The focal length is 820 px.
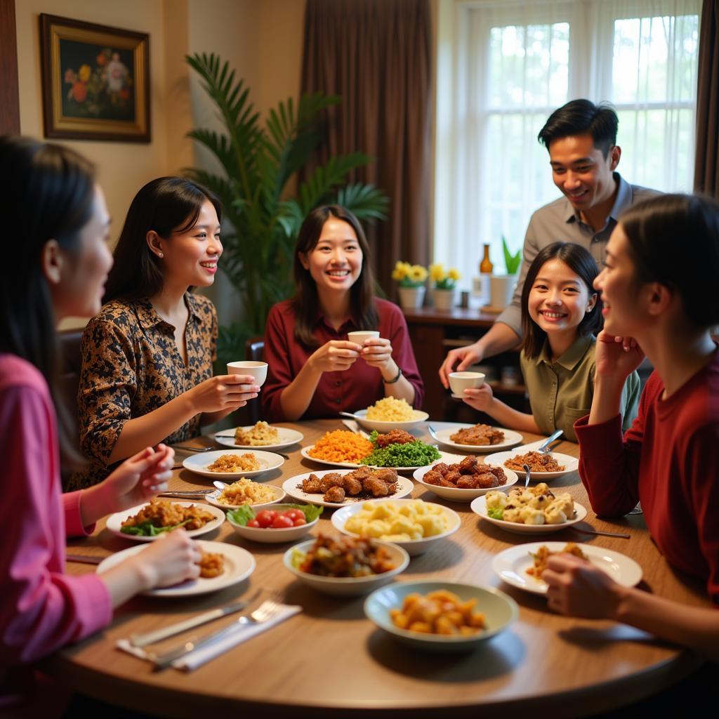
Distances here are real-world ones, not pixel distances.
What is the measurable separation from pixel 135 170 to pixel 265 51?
4.36ft

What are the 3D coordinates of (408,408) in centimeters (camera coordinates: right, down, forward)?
(16, 16, 266)

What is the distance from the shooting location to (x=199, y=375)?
267 centimetres

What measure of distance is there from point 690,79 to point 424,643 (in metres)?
4.24

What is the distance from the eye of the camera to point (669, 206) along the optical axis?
1512 millimetres

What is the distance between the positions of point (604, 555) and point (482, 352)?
148cm

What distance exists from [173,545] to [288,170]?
3.99 meters

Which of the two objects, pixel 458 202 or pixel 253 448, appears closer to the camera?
pixel 253 448

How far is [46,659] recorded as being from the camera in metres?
1.27

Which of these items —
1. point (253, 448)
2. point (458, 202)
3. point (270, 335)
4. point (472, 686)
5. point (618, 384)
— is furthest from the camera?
point (458, 202)

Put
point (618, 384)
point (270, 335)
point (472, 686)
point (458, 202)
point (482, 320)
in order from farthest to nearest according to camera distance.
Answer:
point (458, 202), point (482, 320), point (270, 335), point (618, 384), point (472, 686)

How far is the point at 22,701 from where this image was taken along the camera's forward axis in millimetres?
1263

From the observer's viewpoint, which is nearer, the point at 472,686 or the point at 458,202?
the point at 472,686

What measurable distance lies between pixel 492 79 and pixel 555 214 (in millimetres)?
1937

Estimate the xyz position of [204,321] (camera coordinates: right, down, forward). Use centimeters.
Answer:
(-52, -13, 277)

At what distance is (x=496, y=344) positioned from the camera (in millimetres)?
3250

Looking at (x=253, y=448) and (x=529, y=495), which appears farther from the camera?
(x=253, y=448)

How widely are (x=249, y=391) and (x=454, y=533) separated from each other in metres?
0.69

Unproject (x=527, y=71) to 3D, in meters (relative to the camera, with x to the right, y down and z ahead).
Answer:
(1.02, -1.74, 4.98)

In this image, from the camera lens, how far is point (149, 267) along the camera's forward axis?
2.48 metres

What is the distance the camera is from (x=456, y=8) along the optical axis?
505 centimetres

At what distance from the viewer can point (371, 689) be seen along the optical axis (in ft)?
3.87

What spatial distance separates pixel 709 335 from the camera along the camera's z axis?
1.61 metres
